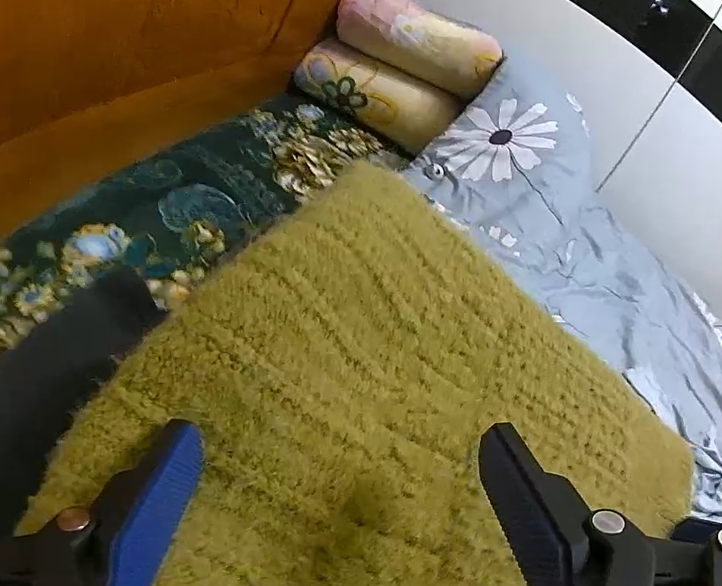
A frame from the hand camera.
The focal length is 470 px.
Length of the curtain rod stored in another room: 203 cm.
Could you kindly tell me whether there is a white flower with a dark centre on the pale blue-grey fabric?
Yes, there is a white flower with a dark centre on that fabric.
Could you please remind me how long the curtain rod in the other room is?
It is 203 cm.
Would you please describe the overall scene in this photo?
A fuzzy, yellow-green knitted item fills much of the view, with the gripper's two jaws in front of it. Behind it are a dark floral fabric, a pale blue-grey fabric with flowers on it, and two bolster-like cushions in the corner. A brown wooden-looking panel is on the left, and a white surface with a black section is at the upper right.
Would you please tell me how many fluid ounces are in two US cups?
Two US cups contain 16 US fluid ounces.
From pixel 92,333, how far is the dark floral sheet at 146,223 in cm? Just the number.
33.7
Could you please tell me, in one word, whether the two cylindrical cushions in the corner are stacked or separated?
Stacked
